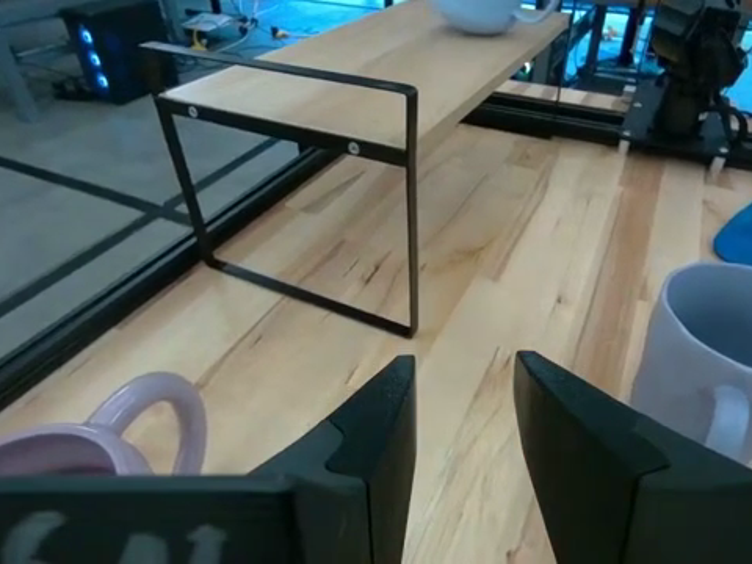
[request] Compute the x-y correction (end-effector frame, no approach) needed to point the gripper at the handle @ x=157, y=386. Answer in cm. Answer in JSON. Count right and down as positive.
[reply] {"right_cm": -12.9, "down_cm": 6.6}
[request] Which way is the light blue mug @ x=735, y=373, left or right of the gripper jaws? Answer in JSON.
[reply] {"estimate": "right"}
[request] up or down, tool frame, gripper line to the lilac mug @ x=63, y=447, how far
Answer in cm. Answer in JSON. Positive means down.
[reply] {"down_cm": 6.7}
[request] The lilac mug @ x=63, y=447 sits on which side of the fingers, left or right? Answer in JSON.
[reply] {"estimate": "left"}
